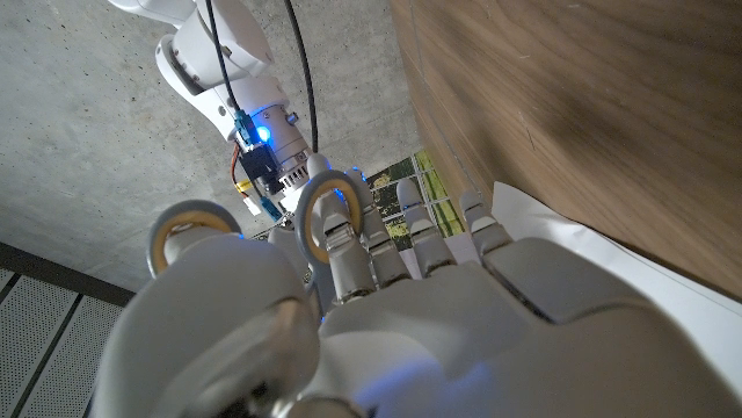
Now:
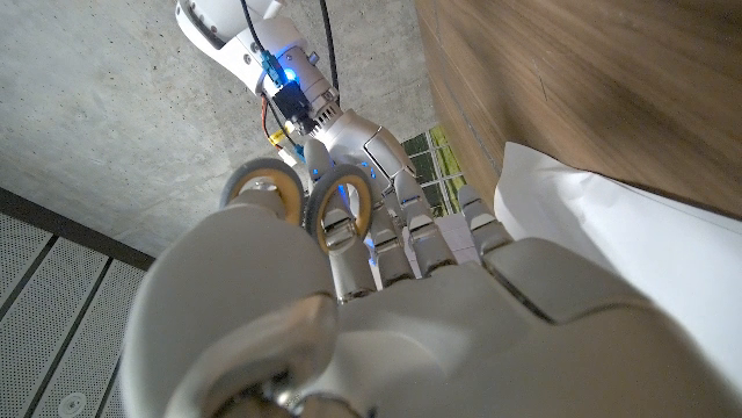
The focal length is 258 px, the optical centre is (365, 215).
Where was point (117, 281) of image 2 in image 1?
[88, 320]
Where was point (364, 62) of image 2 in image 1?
[349, 91]
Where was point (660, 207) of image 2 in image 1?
[658, 274]
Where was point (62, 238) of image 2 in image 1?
[24, 276]
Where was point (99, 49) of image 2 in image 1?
[72, 81]
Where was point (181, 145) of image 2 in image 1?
[160, 175]
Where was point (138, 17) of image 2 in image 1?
[116, 50]
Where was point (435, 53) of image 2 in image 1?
[418, 85]
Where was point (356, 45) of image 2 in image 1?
[341, 76]
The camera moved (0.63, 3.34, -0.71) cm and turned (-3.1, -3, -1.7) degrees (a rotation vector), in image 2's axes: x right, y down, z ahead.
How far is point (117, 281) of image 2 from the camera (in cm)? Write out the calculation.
In image 1: (88, 320)
Lens distortion: small, but non-square pixels can throw off triangulation
Depth by eye: about 118.1 cm
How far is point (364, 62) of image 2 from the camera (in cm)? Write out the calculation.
In image 1: (349, 91)
Lens distortion: small, but non-square pixels can throw off triangulation
Depth by eye: about 78.1 cm
